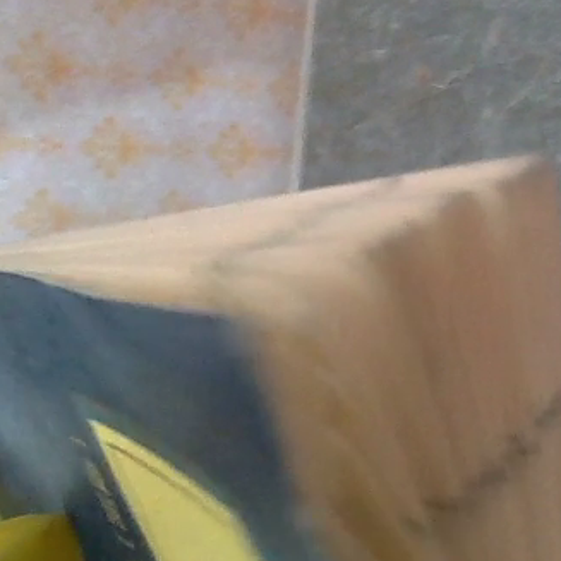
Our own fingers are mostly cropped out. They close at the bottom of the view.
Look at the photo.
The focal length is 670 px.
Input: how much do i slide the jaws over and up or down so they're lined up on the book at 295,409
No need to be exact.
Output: 6 millimeters to the left and 45 millimeters up
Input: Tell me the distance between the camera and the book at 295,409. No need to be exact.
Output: 47 millimeters
